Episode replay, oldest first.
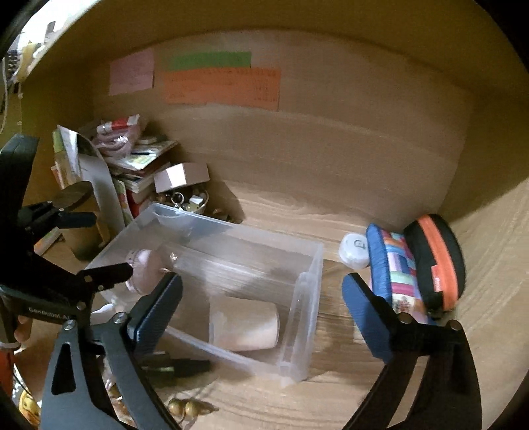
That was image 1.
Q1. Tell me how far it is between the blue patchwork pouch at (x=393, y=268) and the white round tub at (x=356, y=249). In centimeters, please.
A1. I'd say 8.7 centimeters.

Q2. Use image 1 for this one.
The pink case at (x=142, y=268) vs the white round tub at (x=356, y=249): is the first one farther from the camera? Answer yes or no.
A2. no

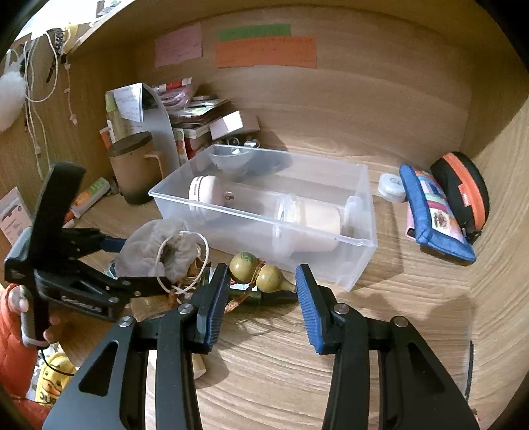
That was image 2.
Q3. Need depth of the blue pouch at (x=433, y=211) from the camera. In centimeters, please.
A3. Approximately 20.1 centimeters.

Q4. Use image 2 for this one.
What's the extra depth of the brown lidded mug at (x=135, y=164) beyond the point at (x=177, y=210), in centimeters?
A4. 5.4 centimeters.

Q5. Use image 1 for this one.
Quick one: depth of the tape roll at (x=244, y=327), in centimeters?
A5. It's 16.7 centimeters away.

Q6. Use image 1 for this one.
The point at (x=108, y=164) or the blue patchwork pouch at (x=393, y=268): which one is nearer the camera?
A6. The nearer one is the blue patchwork pouch at (x=393, y=268).

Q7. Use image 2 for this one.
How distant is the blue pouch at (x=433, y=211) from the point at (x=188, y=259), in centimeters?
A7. Straight line: 30.6 centimeters.

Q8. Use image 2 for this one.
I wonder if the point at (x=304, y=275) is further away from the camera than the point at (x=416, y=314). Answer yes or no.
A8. no

